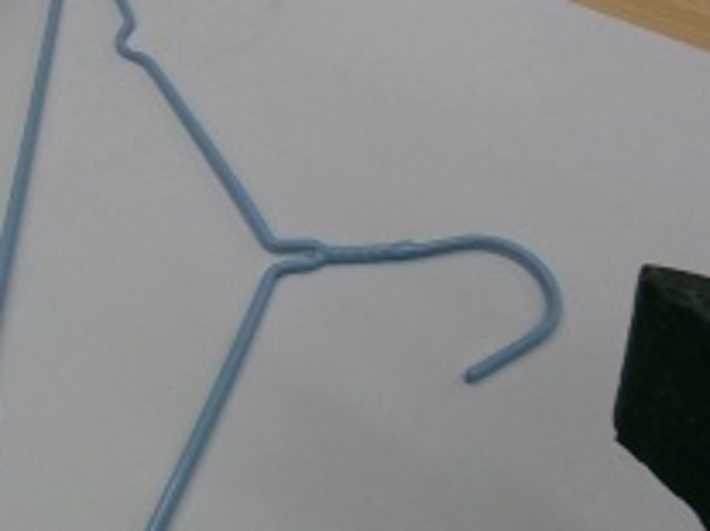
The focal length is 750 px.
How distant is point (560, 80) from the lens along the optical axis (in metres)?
0.353

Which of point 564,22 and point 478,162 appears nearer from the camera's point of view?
point 478,162

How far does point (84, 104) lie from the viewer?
1.030 feet

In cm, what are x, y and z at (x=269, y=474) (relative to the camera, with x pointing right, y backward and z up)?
(-2.6, -21.9, -6.2)

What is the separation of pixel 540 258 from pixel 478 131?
0.231 feet

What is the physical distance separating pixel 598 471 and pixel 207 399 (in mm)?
118

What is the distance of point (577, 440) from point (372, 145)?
0.461 feet

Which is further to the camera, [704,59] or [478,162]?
[704,59]

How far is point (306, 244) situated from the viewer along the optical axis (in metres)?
0.274

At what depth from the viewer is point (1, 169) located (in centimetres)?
28.5

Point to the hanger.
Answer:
(368, 255)

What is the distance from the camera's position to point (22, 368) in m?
0.231

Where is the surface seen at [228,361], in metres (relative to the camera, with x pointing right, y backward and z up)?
(-0.042, -0.239, -0.031)

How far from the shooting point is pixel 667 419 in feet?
0.316

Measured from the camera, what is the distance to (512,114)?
0.334m

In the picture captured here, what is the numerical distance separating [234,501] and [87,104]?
191 mm

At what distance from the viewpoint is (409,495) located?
22.1cm

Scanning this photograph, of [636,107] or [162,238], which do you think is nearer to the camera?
[162,238]
